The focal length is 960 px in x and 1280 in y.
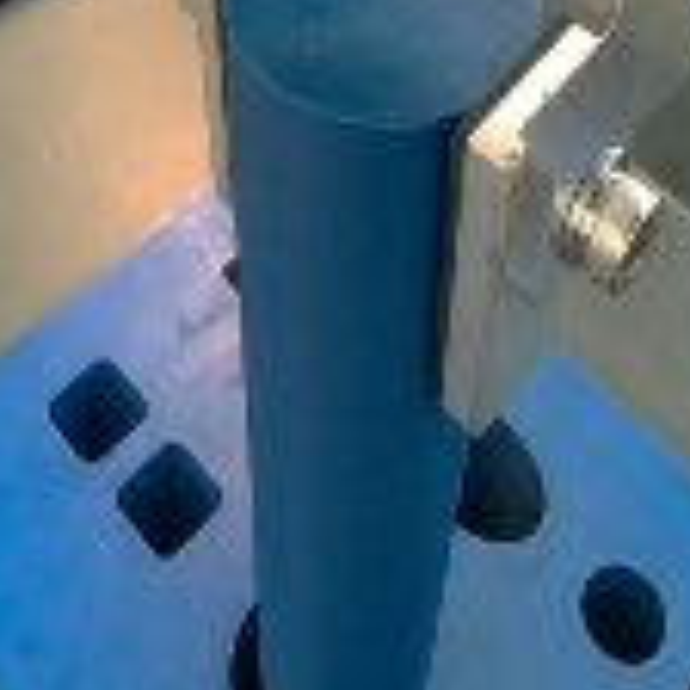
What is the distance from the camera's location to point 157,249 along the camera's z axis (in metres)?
0.313

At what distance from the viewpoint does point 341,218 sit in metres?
0.113

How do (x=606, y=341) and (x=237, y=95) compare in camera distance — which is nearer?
(x=237, y=95)

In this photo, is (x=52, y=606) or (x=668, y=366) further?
(x=668, y=366)

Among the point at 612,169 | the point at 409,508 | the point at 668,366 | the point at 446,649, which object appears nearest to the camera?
the point at 612,169

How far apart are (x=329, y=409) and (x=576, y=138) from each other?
43 mm

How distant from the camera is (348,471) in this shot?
0.459 feet

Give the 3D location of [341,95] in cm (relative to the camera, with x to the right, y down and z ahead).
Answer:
(0.0, -2.0, 10.8)

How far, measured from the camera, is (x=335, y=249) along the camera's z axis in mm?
116

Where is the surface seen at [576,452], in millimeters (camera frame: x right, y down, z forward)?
(67, 24, 280)

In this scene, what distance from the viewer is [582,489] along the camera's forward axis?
274 millimetres

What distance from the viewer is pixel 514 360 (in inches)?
4.92

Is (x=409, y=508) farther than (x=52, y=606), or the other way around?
(x=52, y=606)

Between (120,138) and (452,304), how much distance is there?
32.2 cm

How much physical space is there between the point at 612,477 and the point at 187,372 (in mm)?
126

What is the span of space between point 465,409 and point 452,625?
0.439ft

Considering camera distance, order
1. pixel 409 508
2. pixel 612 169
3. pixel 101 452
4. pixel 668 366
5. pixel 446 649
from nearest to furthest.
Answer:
pixel 612 169, pixel 409 508, pixel 446 649, pixel 101 452, pixel 668 366

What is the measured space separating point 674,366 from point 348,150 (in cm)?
28.8

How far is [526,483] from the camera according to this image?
0.286 meters

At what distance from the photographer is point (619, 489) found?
10.80 inches

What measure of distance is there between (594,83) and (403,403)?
0.133 ft

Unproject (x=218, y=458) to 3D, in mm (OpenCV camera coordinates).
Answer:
(-36, 25, 273)

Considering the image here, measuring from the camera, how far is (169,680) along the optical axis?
0.238 meters
